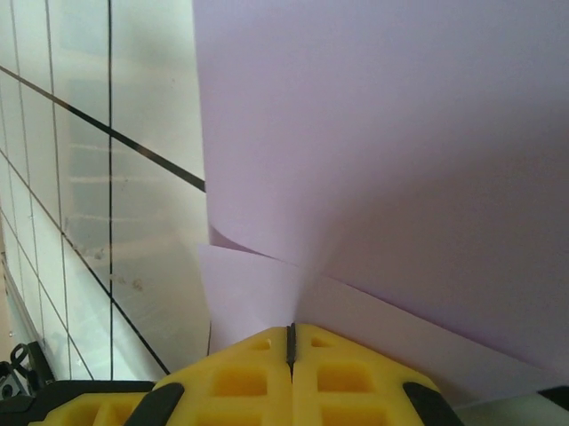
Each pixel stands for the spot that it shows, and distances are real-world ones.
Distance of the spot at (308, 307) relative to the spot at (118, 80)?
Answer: 5.3 inches
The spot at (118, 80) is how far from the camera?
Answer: 6.3 inches
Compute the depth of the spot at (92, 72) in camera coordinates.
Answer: 7.1 inches
